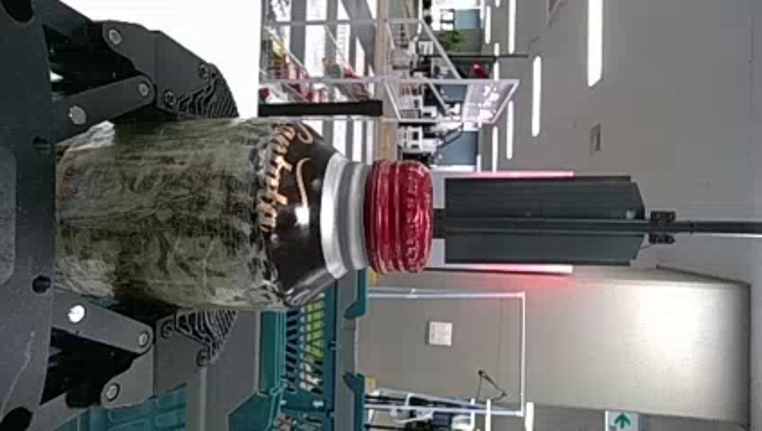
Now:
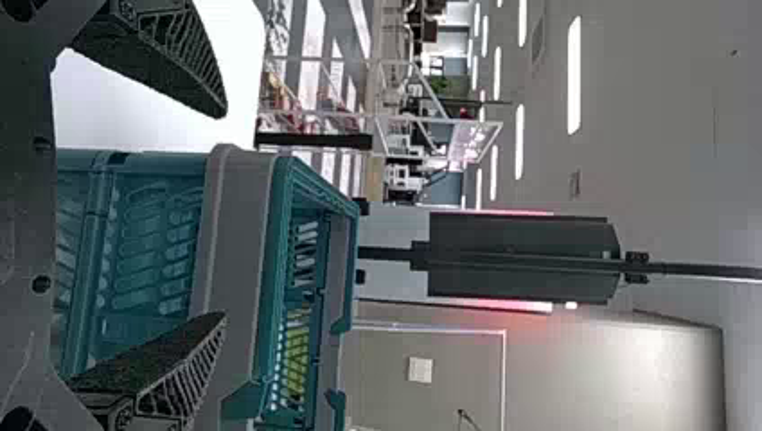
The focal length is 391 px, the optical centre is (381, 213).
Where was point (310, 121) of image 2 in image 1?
[317, 88]
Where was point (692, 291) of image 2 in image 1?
[720, 247]
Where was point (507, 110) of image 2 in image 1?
[523, 64]
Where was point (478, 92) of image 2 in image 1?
[492, 45]
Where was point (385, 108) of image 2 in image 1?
[395, 71]
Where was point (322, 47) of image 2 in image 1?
[326, 10]
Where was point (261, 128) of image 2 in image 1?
[268, 99]
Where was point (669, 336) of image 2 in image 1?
[694, 293]
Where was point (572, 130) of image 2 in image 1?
[592, 81]
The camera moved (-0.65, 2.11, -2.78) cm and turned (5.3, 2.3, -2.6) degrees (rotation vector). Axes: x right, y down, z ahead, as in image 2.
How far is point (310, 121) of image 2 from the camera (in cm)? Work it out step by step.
Match in image 1: (317, 88)
Lens distortion: small
Corrected for the turn = (317, 88) rotated by (-5.3, -2.3, 2.6) degrees = (307, 123)
Parallax in x = 307 - 310 = -3 px, too small to triangulate
Estimated depth ≈ 216.6 cm
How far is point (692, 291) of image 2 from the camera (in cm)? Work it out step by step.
Match in image 1: (720, 247)
Lens distortion: small
Corrected for the turn = (720, 247) rotated by (-5.3, -2.3, 2.6) degrees = (695, 297)
Parallax in y = 297 - 291 = 6 px, too small to triangulate
Estimated depth ≈ 224.4 cm
